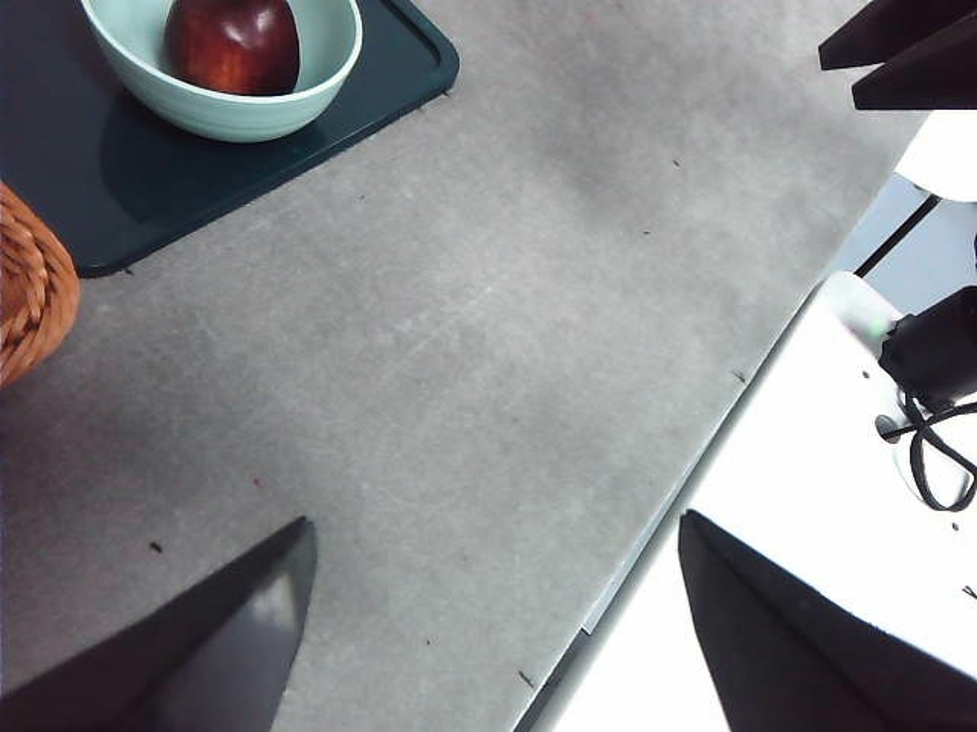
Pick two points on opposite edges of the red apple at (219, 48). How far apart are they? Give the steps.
Physical size ~ 5.9 cm
Edges: (165, 48), (298, 48)
Size in pixels = 298 - 165 = 133 px
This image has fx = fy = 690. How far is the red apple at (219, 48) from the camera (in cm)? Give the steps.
Distance = focal length * physical size / size in pixels = 690 * 5.9 / 133 = 30.6 cm
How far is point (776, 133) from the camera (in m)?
0.540
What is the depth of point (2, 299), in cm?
23.8
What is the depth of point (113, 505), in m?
0.267
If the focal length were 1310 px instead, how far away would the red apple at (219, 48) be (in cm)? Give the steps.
Distance = focal length * physical size / size in pixels = 1310 * 5.9 / 133 = 58.1 cm
